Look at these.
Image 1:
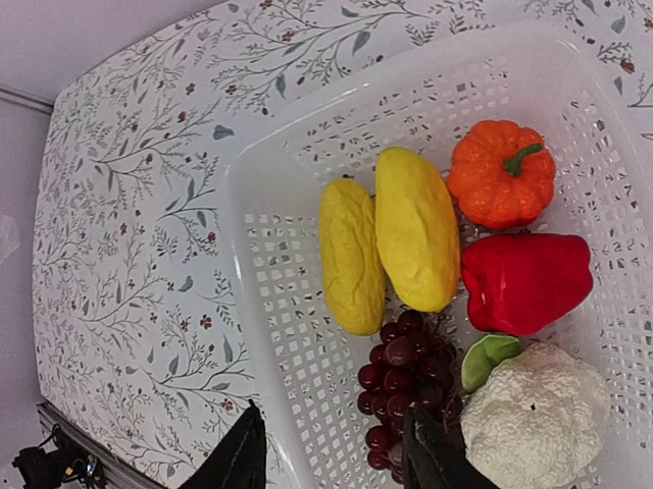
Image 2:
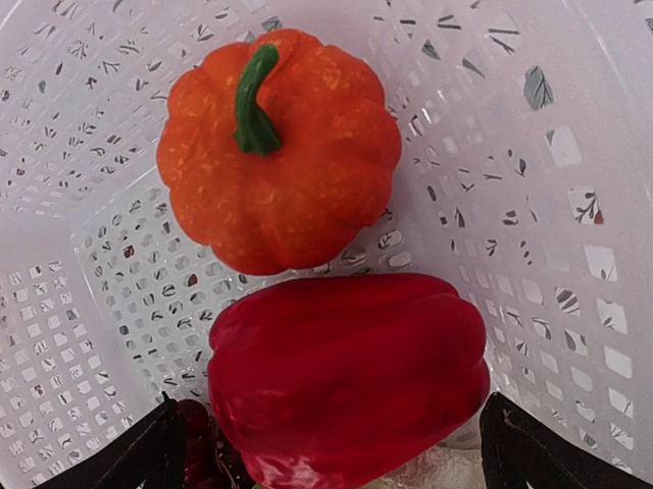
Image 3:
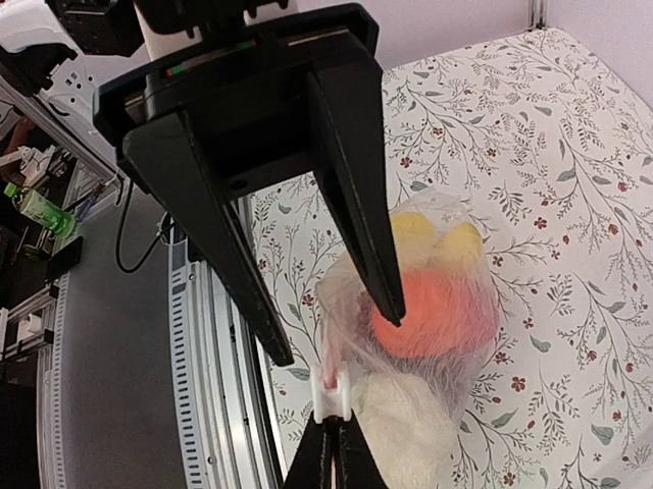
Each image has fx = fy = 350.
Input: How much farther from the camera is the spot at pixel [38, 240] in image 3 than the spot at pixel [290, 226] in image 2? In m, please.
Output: 2.134 metres
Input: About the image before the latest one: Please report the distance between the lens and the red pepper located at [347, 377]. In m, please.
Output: 0.086 metres
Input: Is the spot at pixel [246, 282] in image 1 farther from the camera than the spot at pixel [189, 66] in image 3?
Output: yes
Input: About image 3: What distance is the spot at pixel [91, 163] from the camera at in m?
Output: 0.634 metres
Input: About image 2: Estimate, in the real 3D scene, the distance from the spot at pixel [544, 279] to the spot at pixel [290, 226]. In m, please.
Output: 0.110 metres
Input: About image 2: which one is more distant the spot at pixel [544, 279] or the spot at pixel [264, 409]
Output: the spot at pixel [544, 279]
